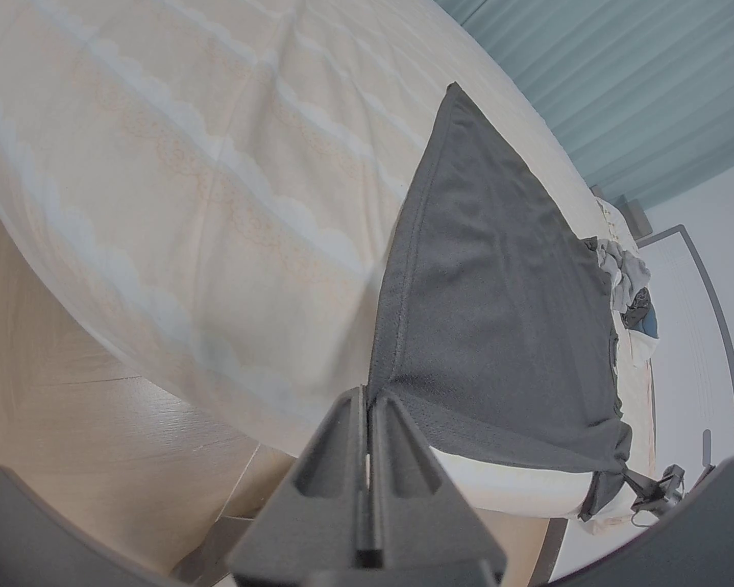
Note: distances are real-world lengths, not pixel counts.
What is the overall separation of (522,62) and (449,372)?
1684 mm

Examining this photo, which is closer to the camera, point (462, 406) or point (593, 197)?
point (462, 406)

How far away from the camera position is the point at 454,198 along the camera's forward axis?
0.20 m

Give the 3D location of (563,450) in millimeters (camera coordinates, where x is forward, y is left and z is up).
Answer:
(213, -198, -167)

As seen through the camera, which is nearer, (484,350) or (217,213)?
(217,213)

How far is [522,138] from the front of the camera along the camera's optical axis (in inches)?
17.95

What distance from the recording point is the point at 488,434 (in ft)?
0.52

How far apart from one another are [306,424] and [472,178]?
24.0 cm

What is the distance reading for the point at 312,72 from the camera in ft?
0.52

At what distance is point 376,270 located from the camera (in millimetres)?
147

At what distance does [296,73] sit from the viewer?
5.90 inches

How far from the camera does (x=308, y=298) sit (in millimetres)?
123

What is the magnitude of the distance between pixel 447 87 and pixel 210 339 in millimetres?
402

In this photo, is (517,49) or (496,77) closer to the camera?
(496,77)

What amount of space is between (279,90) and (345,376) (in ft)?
0.59

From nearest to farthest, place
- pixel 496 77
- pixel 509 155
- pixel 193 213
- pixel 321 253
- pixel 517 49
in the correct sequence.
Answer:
pixel 193 213 < pixel 321 253 < pixel 509 155 < pixel 496 77 < pixel 517 49

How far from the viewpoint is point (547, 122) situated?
1.16m

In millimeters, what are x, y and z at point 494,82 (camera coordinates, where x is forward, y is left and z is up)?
(529, -347, 554)

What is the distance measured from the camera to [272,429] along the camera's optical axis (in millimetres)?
122

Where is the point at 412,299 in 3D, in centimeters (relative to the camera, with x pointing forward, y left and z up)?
(14.7, -2.5, -0.4)

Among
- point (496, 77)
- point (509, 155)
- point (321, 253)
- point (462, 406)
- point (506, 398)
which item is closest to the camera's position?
point (321, 253)

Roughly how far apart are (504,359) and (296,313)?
0.16 m

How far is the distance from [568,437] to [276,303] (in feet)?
1.03
